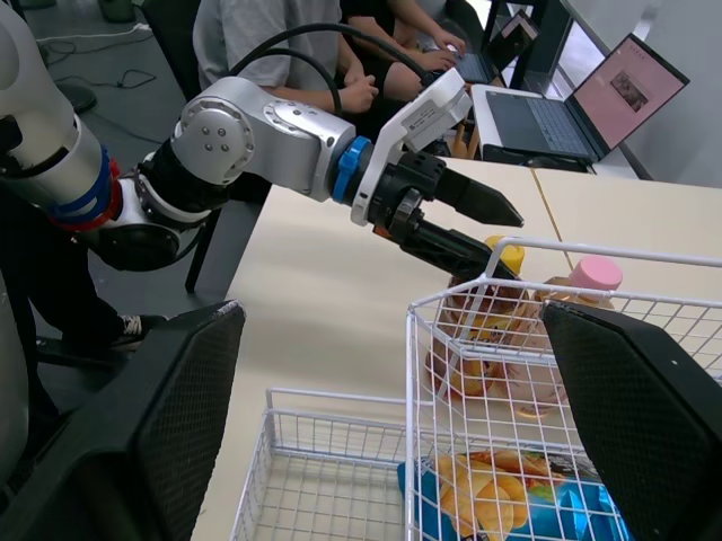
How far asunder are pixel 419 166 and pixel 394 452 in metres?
0.219

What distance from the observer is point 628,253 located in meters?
0.192

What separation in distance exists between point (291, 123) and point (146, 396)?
0.872ft

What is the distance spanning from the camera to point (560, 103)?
118.3 cm

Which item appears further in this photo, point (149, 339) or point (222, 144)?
point (222, 144)

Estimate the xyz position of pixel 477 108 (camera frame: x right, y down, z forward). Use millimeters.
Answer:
(300, -428, 1142)

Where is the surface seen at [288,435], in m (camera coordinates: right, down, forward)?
(-0.059, 0.129, 0.348)

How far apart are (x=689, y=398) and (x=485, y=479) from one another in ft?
0.703

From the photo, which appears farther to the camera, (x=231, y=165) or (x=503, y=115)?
(x=503, y=115)

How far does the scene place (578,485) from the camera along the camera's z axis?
9.29 inches

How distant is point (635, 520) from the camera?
7.1cm

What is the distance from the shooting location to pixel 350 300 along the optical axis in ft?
1.498

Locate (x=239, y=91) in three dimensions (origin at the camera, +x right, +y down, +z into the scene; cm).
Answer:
(-8.5, -12.5, 30.2)

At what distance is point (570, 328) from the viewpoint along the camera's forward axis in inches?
3.64

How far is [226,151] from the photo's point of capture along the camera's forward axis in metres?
0.308

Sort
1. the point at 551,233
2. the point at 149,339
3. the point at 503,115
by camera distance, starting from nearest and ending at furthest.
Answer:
the point at 149,339
the point at 551,233
the point at 503,115

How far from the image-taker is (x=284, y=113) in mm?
304

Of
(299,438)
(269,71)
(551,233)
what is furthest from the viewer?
(269,71)

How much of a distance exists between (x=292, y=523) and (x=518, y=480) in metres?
0.158

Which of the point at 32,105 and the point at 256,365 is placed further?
the point at 256,365

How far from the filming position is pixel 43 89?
0.882 ft

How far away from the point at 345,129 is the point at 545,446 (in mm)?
253

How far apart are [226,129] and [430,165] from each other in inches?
5.53
